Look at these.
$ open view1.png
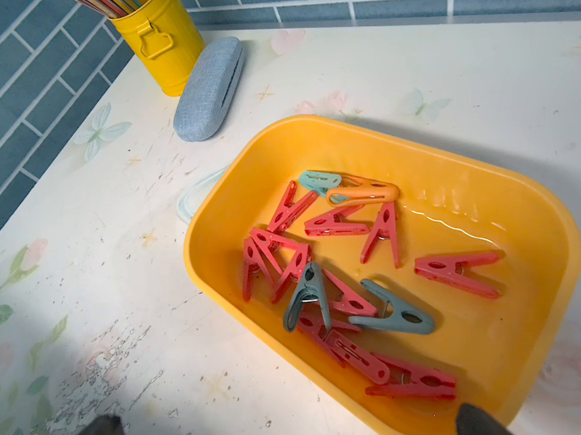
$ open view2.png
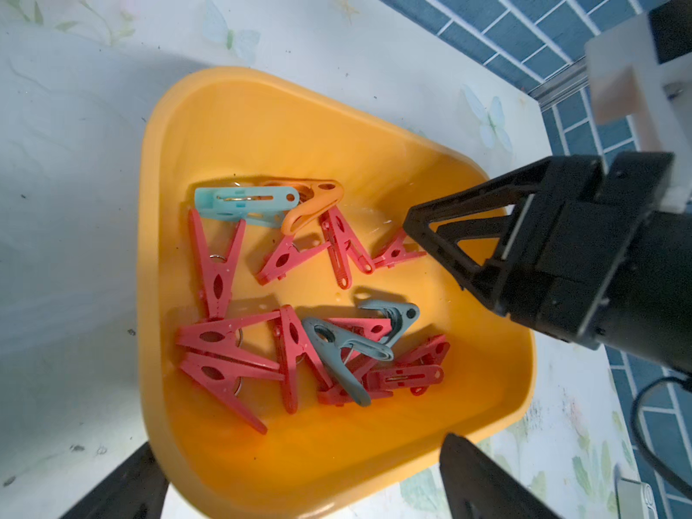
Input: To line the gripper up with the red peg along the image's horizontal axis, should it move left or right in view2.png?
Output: left
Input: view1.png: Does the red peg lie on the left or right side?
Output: right
